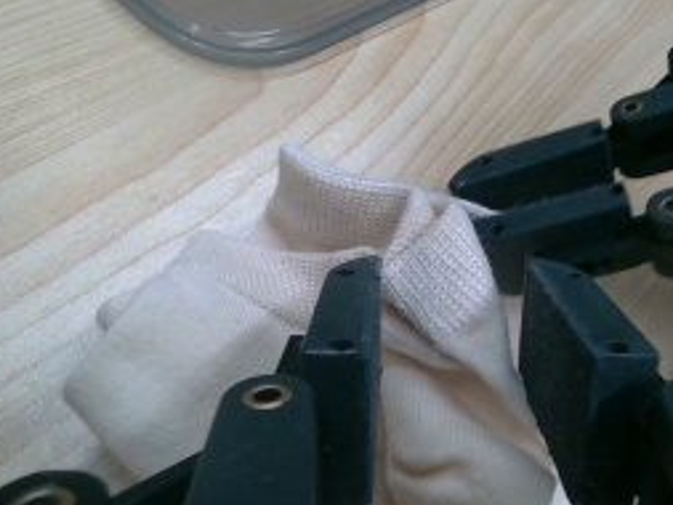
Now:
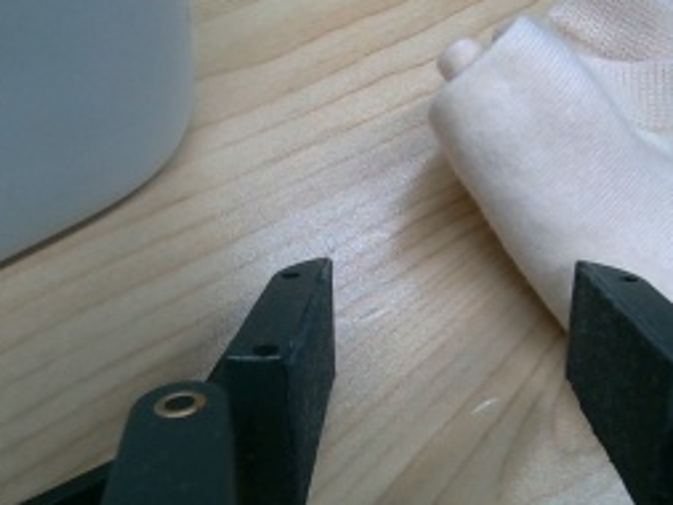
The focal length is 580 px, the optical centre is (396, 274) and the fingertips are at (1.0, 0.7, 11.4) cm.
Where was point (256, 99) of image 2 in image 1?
[0, 301]
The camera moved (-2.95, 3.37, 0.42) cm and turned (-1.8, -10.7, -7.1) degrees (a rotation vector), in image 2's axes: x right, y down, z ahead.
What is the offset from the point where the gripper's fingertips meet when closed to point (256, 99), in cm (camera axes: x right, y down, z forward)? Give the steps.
Same point in image 1: (0, 301)
Lens distortion: small
With the camera's turn undone = (0, 301) rotated by (1.8, 10.7, 7.1) degrees = (143, 243)
Disparity in y = 243 - 99 = 144 px
Pixels from centre = 243 - 274 = -31 px
Depth = (focal length * move down - pixels from centre * move ahead) / disparity = (580 * 3.37 - (-31) * 0.42) / 144 = (1954.6 - (-13.02)) / 144 = 1967.62 / 144 = 13.7 cm
Right of the camera = (x - centre x) * depth / focal length = (256 - 396) * 13.7 / 580 = -3.3 cm
Down from the camera = (y - centre y) * depth / focal length = (99 - 274) * 13.7 / 580 = -4.1 cm
From the fingertips = (right, down, depth) - fingertips = (-3.3, -4.1, 13.7) - (1.0, 0.7, 11.4) = (-4.3, -4.8, 2.3) cm
Is that point where the fingertips would close? no
